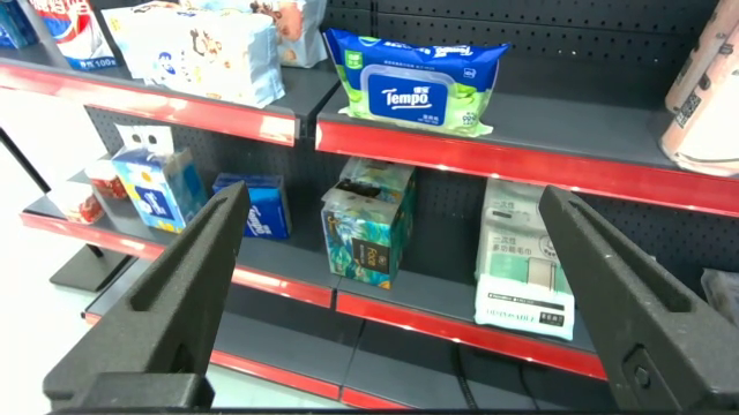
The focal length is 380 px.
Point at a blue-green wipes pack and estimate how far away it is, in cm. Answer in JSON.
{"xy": [417, 75], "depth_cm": 42.5}
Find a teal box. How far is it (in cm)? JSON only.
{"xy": [370, 219], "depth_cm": 65.7}
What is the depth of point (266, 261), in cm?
82.2
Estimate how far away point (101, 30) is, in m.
0.57
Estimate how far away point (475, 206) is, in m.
0.90
